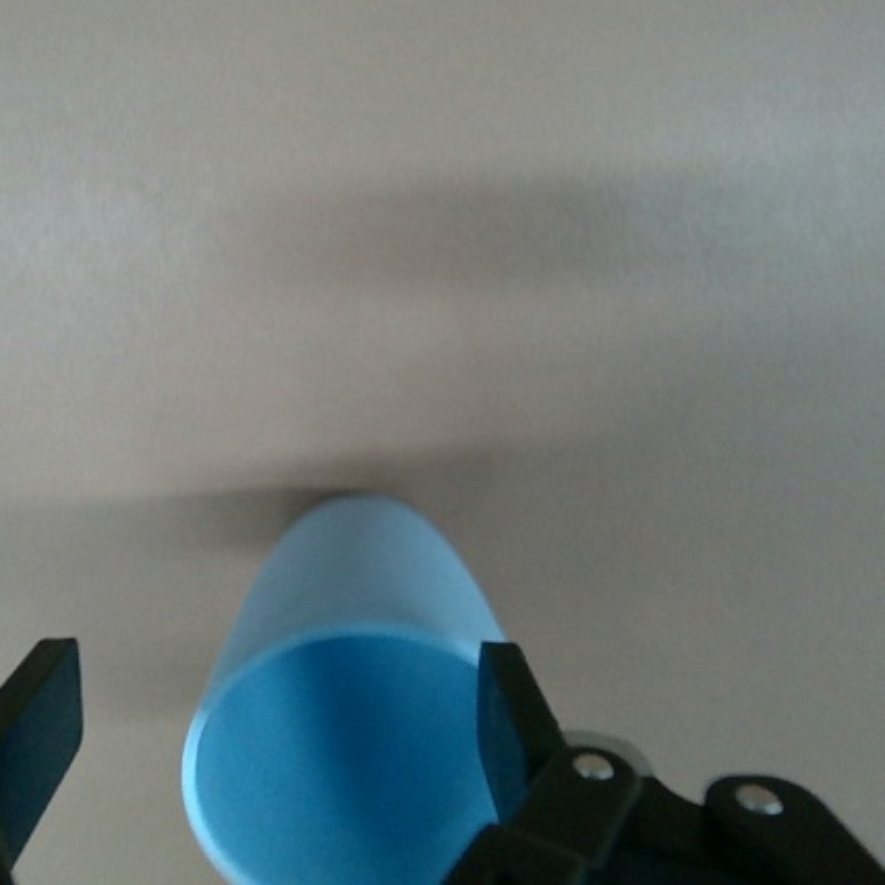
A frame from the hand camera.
[INFO] lateral gap to the blue cup: 0.5 in right
